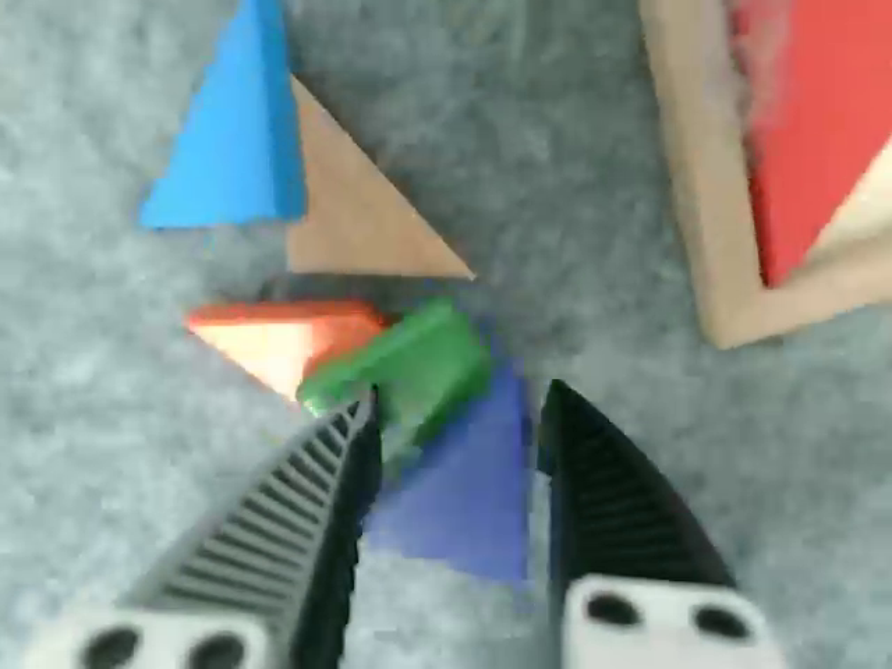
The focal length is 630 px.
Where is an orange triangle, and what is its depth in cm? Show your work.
Location: (279, 343)
Edges: (288, 303), (291, 400)
Size in the image = √((291 − 288)² + (400 − 303)²) = 97 px
Actual size ≈ 2.0 cm
Depth = focal length × actual size / size in the image = 630 × 2.0 / 97 = 13.0 cm
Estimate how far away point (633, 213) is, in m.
0.125
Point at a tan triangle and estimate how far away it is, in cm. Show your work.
Location: (354, 209)
Edges: (288, 263), (384, 176)
Size in the image = √((384 − 288)² + (263 − 176)²) = 130 px
Actual size ≈ 2.4 cm
Depth = focal length × actual size / size in the image = 630 × 2.4 / 130 = 11.6 cm
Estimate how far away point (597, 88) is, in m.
0.115
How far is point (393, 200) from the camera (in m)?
0.112
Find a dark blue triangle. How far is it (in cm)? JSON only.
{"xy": [467, 488], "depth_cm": 11.7}
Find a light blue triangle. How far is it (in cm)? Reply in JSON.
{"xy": [229, 138], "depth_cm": 10.5}
